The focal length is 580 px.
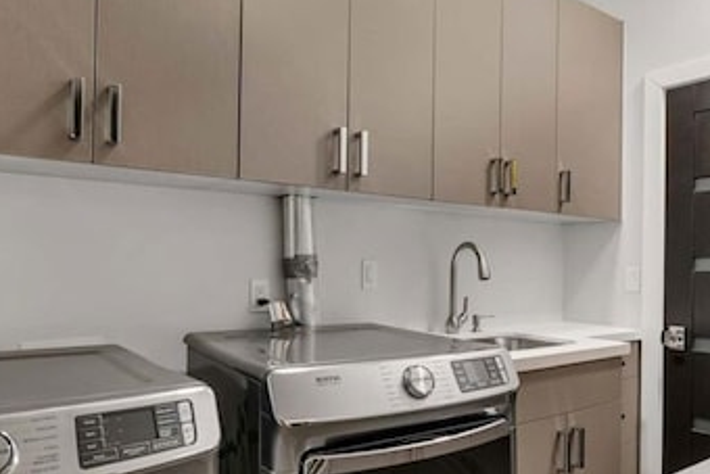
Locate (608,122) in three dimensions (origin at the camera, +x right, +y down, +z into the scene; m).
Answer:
(1.17, -0.52, 2.66)

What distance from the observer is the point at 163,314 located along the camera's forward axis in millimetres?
1771

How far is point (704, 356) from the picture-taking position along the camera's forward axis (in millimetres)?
2320

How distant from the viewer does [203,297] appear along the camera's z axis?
6.07 feet

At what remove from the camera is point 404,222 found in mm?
2341

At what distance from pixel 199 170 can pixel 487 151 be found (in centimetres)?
110

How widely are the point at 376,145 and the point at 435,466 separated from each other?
0.98 metres

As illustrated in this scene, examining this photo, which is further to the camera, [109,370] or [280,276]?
[280,276]

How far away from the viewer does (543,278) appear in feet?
9.38

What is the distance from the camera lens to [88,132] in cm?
139

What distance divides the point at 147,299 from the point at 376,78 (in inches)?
38.5

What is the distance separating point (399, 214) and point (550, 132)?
71 centimetres

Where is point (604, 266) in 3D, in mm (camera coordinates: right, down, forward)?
(1200, 143, 2750)

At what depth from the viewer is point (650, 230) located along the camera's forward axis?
255 centimetres

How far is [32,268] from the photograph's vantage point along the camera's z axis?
62.5 inches

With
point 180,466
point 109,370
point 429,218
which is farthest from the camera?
point 429,218

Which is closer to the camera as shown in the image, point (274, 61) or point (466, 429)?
point (466, 429)

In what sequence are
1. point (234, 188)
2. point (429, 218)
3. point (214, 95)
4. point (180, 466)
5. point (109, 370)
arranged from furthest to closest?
point (429, 218) > point (234, 188) > point (214, 95) > point (109, 370) > point (180, 466)

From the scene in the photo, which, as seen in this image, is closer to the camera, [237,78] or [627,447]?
[237,78]

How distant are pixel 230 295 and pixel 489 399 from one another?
0.89 m

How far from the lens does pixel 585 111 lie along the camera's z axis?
2.55 meters

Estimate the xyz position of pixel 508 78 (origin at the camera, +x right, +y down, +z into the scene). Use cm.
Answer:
(60, -61, 225)

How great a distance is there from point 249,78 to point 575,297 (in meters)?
2.01
